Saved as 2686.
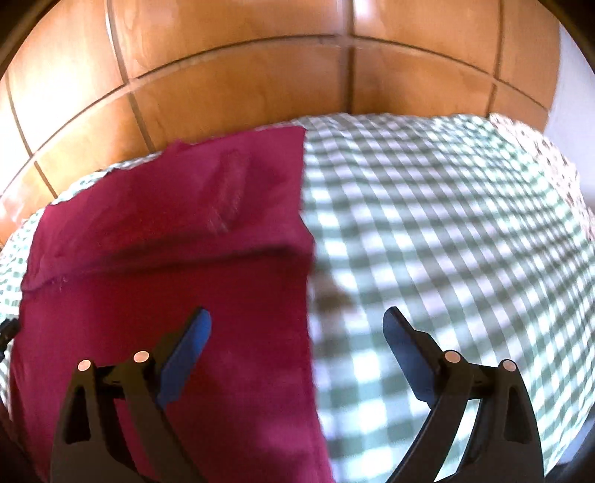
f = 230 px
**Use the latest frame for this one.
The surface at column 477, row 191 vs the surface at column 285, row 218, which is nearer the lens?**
the surface at column 285, row 218

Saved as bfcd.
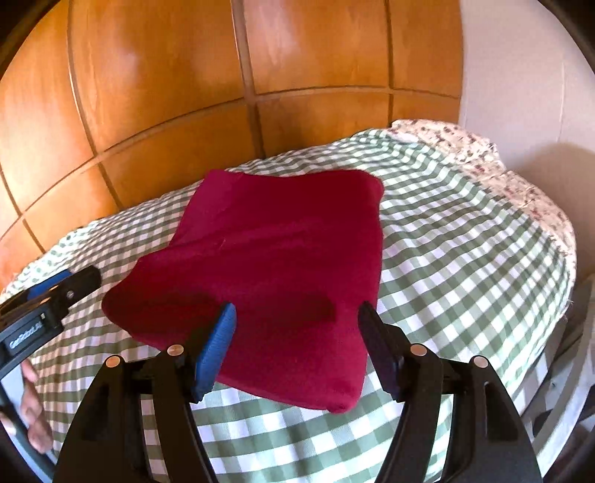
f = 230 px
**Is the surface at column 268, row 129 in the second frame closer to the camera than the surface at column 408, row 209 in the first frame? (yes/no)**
no

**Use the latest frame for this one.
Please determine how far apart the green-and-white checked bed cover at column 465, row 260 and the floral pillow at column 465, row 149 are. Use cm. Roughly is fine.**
40 centimetres

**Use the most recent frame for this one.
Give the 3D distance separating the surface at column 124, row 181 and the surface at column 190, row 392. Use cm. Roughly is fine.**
56 centimetres

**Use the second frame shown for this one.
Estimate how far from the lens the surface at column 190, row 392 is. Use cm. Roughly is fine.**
6 centimetres

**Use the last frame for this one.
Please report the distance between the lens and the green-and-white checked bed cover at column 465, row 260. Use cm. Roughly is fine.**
22 centimetres

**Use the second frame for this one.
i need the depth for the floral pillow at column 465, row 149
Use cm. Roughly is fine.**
42 centimetres

